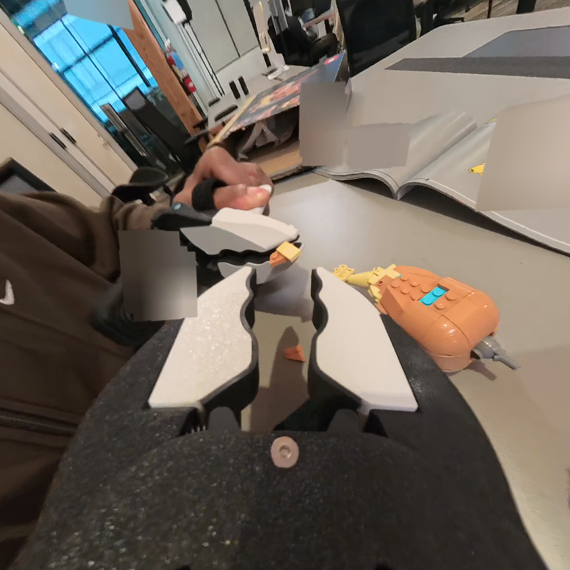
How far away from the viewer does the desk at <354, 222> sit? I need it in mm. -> Approximately 280 mm.
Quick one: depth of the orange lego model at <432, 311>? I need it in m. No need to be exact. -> Approximately 0.13 m.
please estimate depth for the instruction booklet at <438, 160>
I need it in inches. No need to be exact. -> Approximately 10 in.
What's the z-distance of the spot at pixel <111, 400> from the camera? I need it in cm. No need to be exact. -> Approximately 6 cm.
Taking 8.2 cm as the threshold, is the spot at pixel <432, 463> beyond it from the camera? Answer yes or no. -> No.
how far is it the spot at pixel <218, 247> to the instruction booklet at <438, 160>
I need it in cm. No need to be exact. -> Approximately 24 cm.
